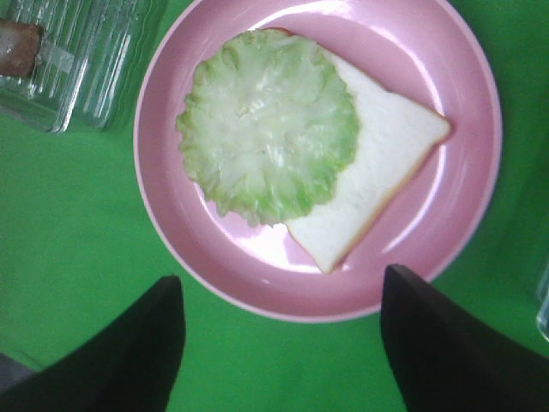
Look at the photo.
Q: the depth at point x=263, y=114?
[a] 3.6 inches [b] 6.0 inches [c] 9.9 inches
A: [c] 9.9 inches
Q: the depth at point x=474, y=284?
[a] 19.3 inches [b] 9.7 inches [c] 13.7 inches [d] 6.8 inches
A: [b] 9.7 inches
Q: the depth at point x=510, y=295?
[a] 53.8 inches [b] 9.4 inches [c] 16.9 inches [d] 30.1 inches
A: [b] 9.4 inches
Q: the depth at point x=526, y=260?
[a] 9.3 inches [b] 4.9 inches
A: [a] 9.3 inches
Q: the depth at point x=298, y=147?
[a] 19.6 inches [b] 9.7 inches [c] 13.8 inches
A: [b] 9.7 inches
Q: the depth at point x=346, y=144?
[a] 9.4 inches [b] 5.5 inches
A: [a] 9.4 inches
